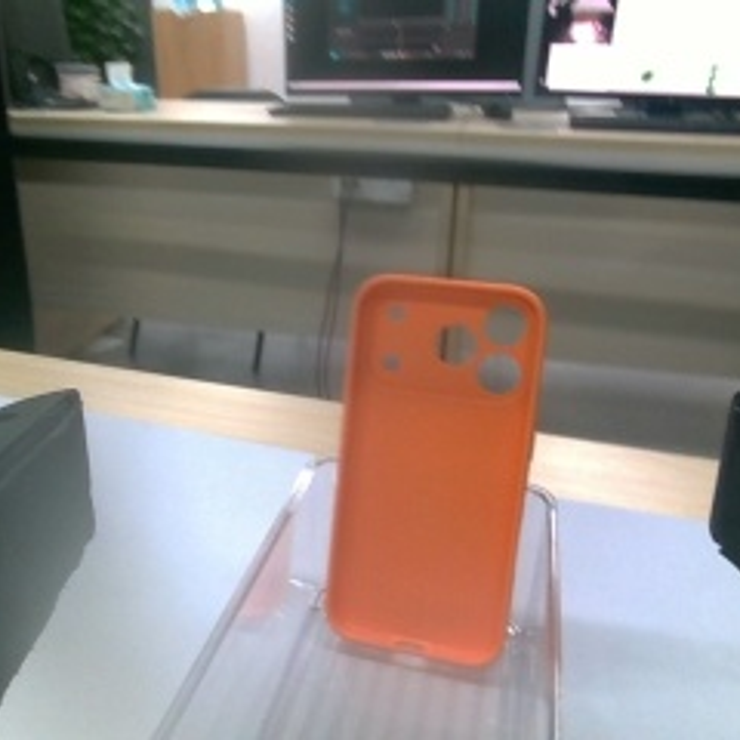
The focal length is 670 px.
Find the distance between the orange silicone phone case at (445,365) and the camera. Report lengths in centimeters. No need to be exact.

Around 27cm.

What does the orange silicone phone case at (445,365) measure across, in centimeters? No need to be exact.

About 7cm.

